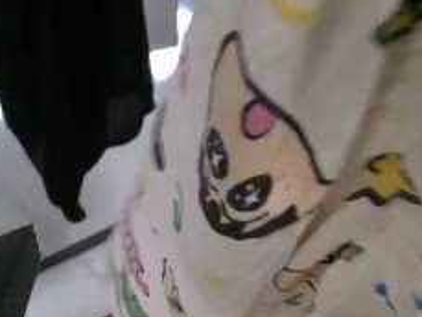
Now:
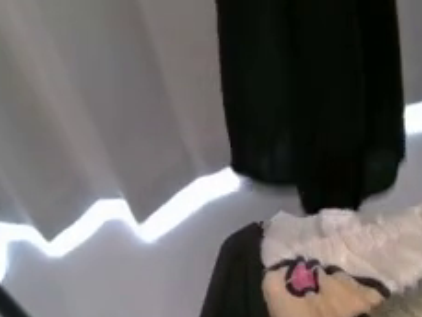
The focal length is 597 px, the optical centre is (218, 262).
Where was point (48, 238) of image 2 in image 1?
out of view
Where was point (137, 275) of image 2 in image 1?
out of view
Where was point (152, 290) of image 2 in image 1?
out of view
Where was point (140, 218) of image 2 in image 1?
out of view
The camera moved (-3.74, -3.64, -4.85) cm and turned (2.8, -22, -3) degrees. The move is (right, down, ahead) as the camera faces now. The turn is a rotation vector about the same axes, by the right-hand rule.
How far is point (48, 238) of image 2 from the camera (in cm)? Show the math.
Match in image 1: out of view, so can't triangulate
Depth ≈ 110.5 cm
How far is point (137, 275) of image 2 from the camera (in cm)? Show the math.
Match in image 1: out of view, so can't triangulate
Depth ≈ 109.9 cm
